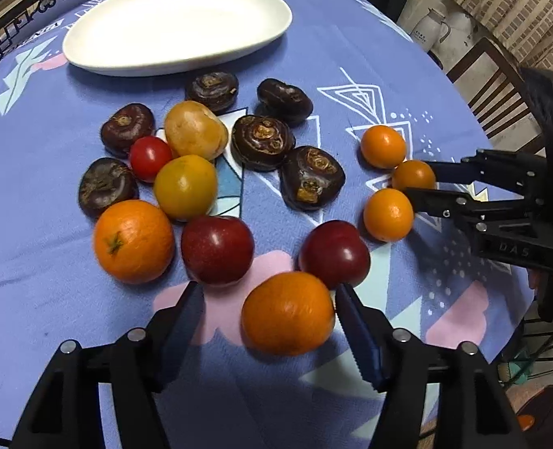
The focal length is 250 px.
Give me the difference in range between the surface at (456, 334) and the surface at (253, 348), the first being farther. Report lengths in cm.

2.6

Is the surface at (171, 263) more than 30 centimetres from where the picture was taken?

no

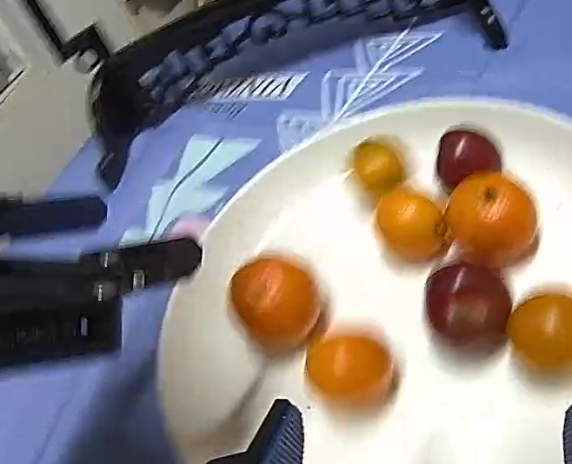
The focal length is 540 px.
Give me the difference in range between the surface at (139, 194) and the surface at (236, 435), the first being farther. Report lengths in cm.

22.4

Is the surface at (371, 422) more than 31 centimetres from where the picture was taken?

no

